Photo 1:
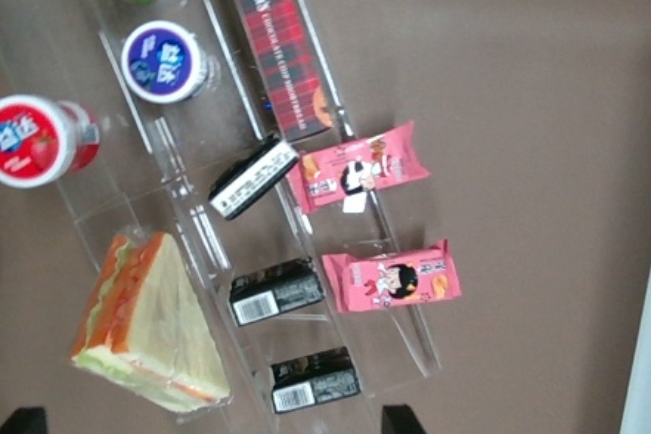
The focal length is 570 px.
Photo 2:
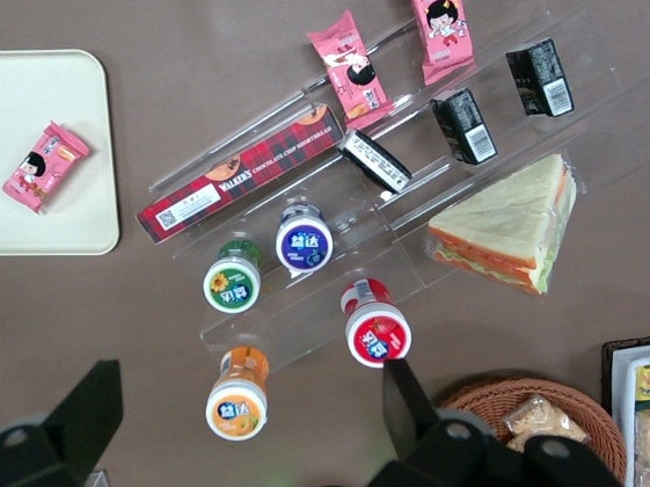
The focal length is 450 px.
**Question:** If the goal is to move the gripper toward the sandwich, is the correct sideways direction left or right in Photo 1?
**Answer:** Left

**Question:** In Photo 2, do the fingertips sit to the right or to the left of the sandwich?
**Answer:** Left

